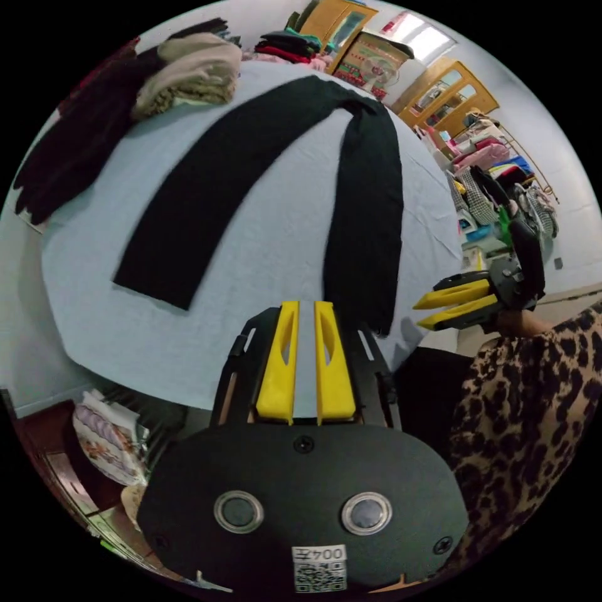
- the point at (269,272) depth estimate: 22.5 cm
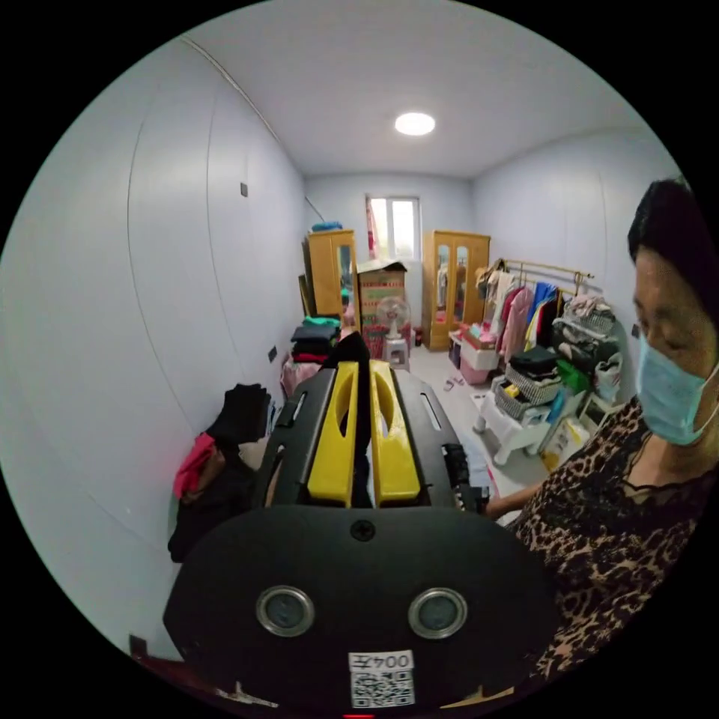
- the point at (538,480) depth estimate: 138.4 cm
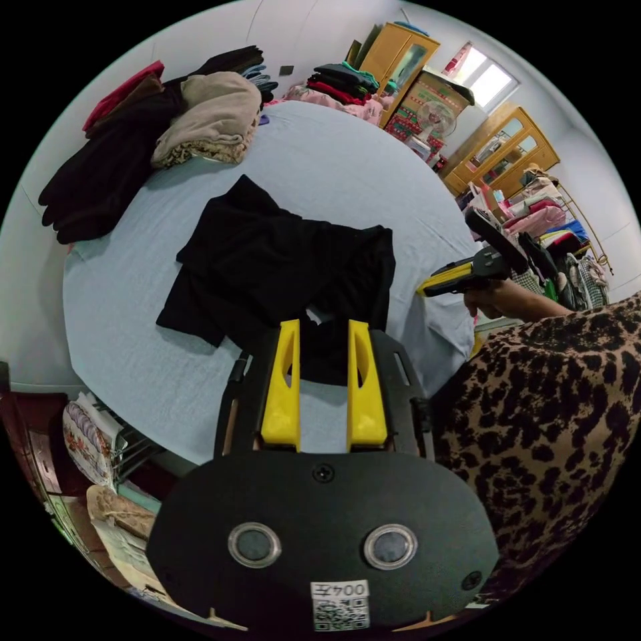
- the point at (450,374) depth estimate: 38.4 cm
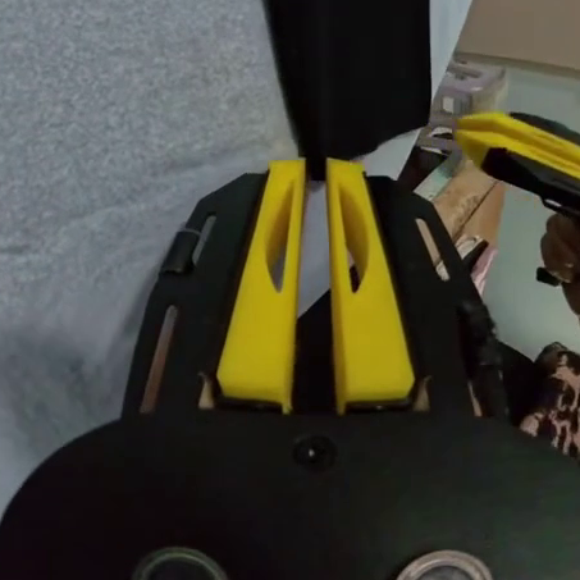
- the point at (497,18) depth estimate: 154.9 cm
